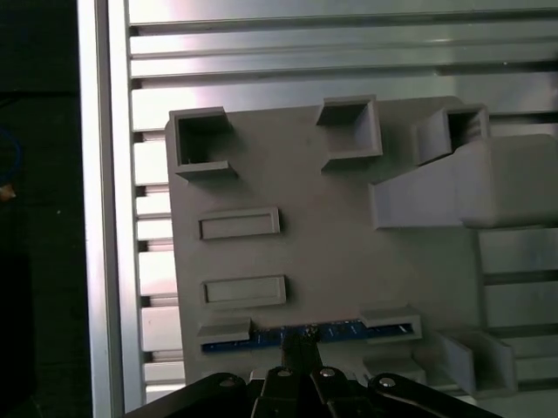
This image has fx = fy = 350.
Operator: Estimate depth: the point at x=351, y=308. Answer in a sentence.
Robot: The distance between the camera and the point at x=351, y=308 comes out to 24.3 centimetres.
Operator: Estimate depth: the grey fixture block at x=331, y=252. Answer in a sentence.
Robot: The distance between the camera and the grey fixture block at x=331, y=252 comes out to 24.4 centimetres.
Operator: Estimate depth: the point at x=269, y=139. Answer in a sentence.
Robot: The distance between the camera and the point at x=269, y=139 comes out to 24.6 centimetres.
